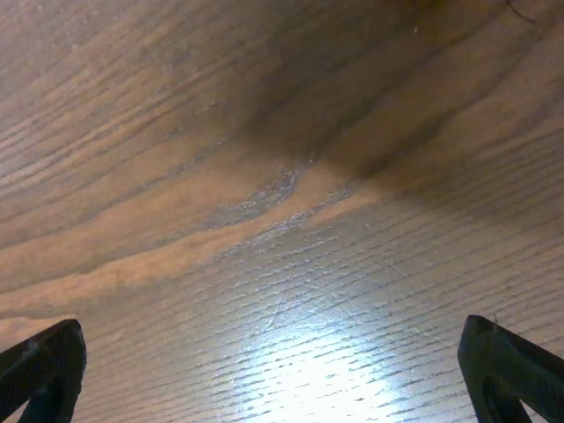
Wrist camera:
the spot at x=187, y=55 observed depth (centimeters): 18.5
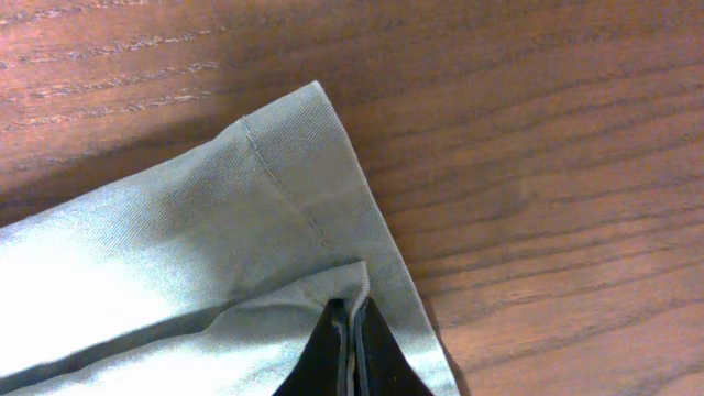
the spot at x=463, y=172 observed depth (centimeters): 9.8
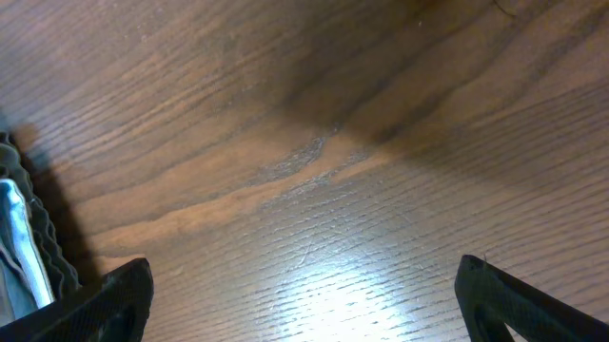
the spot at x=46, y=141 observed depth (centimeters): 22.8
